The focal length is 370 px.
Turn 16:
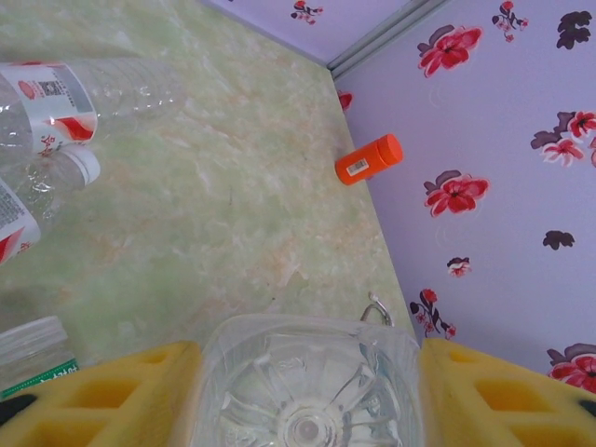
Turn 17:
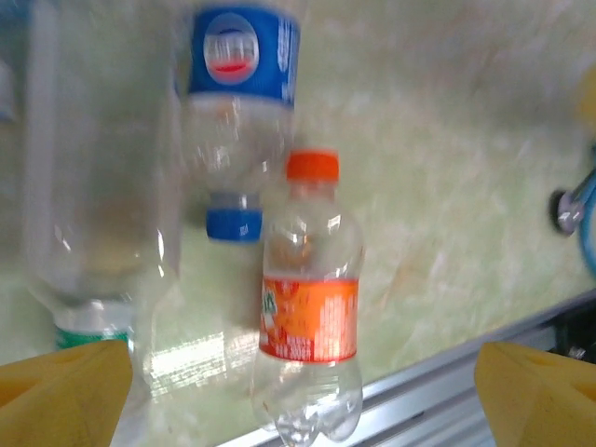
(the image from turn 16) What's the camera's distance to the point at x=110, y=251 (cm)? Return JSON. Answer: {"value_cm": 31.6}
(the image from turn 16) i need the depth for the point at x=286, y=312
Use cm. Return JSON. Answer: {"value_cm": 45.0}
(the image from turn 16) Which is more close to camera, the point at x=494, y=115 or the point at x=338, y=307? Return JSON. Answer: {"value": "point at x=338, y=307"}
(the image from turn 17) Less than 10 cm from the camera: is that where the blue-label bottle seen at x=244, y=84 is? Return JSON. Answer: {"value": false}
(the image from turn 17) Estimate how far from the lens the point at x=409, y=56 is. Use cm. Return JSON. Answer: {"value_cm": 28.4}
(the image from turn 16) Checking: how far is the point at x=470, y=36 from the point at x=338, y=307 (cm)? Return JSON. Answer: {"value_cm": 55.0}
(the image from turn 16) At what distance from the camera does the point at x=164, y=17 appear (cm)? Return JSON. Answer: {"value_cm": 46.1}
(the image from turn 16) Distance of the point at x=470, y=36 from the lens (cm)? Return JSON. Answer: {"value_cm": 66.6}
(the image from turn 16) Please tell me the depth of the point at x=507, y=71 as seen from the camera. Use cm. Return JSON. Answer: {"value_cm": 63.2}
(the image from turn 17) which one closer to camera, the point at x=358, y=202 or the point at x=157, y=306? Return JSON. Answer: {"value": "point at x=157, y=306"}
